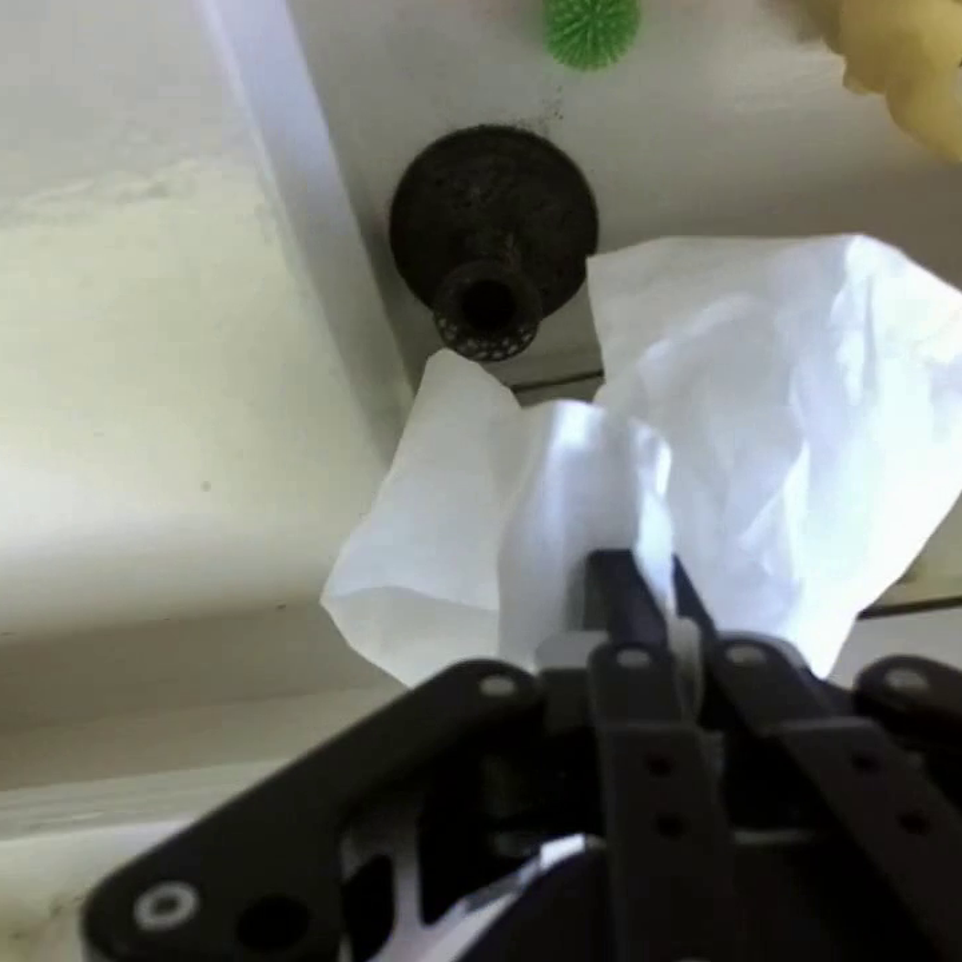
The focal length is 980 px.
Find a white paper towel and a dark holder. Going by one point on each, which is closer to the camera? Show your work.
White paper towel: pixel (768, 452), depth ~ 16.4 cm
Dark holder: pixel (495, 215), depth ~ 44.0 cm
Depths: 16.4 < 44.0
Closer: white paper towel
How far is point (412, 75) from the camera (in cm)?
41.8
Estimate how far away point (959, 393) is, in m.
0.169
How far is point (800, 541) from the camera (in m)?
0.162
